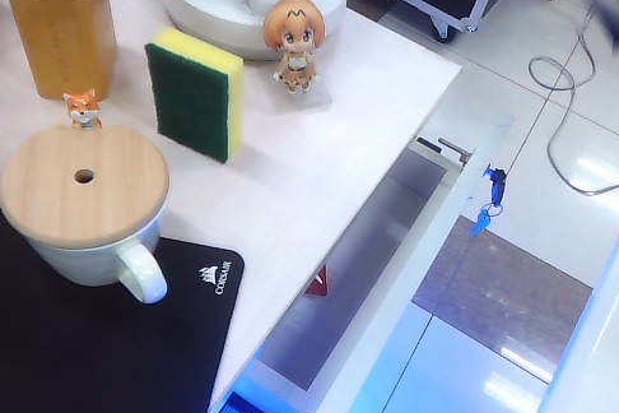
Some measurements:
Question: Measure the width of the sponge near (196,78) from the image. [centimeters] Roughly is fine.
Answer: 8 cm

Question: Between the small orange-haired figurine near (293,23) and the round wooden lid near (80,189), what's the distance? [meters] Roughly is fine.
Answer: 0.24 m

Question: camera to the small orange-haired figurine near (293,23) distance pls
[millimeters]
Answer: 517 mm

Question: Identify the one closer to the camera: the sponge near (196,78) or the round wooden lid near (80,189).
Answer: the round wooden lid

